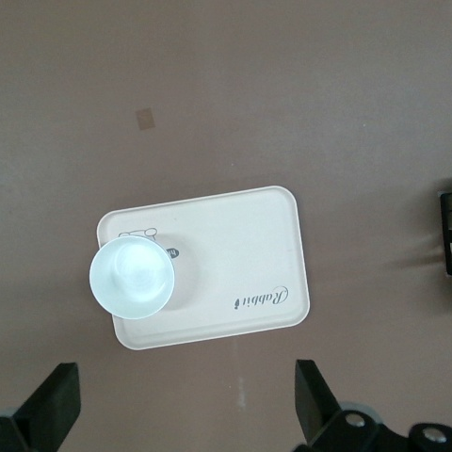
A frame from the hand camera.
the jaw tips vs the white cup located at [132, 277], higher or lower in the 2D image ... Lower.
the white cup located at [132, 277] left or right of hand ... Left.
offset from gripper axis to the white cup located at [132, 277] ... Left by 11.0 cm, then down by 4.2 cm.
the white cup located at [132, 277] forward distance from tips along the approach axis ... 38.1 cm.
